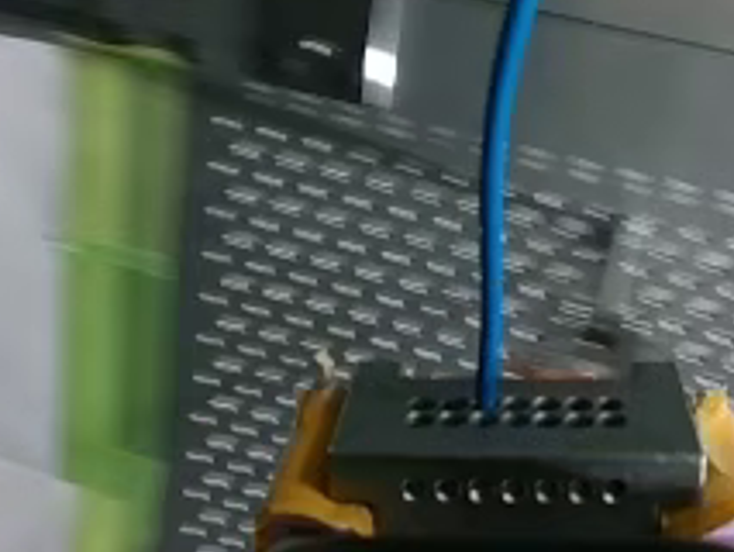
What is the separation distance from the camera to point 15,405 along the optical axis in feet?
1.74

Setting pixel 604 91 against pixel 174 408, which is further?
pixel 174 408

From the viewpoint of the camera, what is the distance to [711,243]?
406mm

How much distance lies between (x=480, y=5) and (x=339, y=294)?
139 mm

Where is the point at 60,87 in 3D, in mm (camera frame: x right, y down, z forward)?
(-131, -81, 471)

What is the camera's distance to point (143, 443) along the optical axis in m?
0.51

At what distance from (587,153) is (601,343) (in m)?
0.08

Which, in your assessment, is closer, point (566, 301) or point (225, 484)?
point (566, 301)

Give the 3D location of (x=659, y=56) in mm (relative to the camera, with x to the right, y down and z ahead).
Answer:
(113, -85, 392)

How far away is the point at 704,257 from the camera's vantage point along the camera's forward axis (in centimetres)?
40.8

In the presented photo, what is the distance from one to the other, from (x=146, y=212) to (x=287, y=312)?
0.250ft

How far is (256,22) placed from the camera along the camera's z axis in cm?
43.4

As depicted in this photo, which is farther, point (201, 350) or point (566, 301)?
point (201, 350)

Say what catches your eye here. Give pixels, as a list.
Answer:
- connector (515,436)

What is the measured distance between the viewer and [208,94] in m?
0.45

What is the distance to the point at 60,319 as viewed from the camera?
19.95 inches

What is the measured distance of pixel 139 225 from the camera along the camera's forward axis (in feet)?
1.57

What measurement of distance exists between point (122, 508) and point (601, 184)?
28.6 cm
